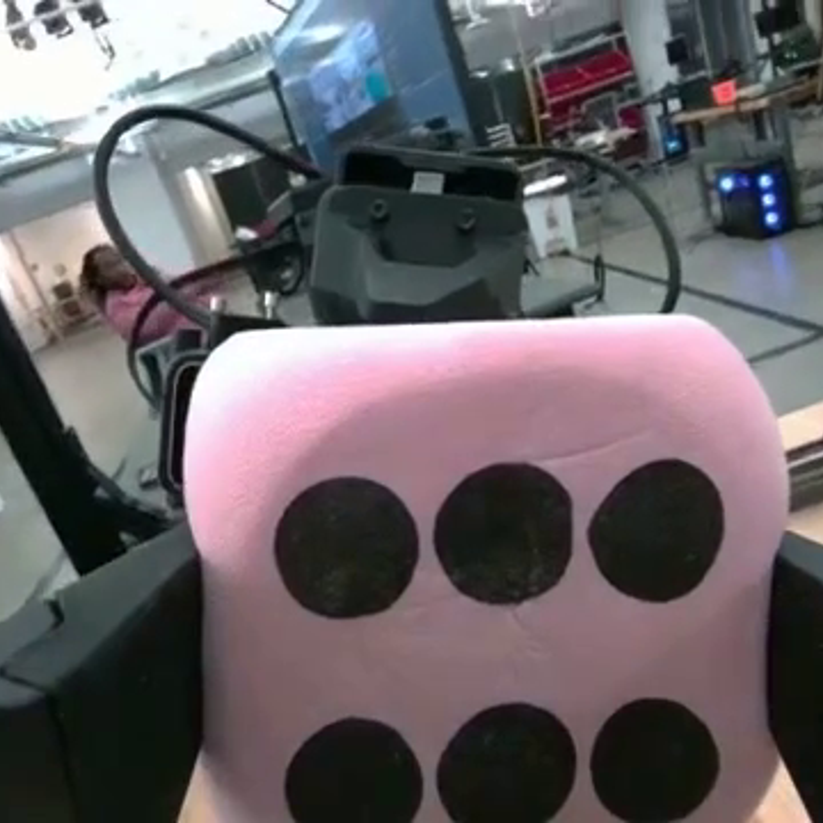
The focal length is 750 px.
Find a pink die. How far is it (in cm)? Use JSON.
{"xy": [490, 490], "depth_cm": 8.5}
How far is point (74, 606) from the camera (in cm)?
7.3
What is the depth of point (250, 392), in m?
0.085
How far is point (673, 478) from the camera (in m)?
0.085
